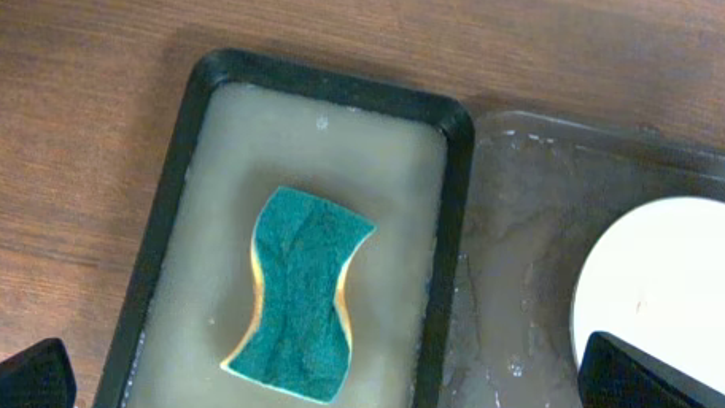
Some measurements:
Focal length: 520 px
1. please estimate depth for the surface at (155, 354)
31.5cm
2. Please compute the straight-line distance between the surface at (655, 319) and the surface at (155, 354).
33.4cm
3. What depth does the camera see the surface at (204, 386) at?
31.6cm
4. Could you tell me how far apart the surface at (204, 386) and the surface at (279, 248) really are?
9.7cm
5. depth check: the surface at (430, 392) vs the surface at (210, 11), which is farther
the surface at (210, 11)
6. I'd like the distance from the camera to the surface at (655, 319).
36.9cm
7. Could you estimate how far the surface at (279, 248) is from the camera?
31.3cm
